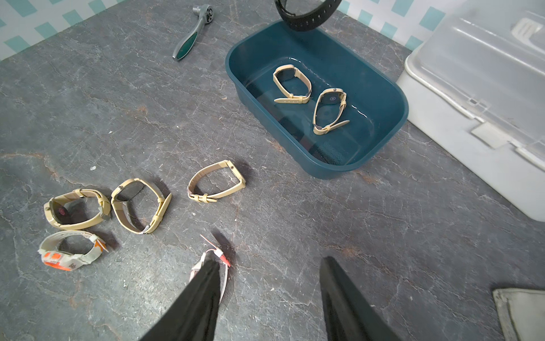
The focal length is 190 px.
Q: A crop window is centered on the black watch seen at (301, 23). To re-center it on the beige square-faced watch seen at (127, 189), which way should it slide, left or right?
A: left
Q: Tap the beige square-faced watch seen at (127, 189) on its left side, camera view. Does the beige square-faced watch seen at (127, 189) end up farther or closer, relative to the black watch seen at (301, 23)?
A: closer
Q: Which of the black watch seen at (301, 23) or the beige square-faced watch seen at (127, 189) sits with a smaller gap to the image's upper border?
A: the black watch
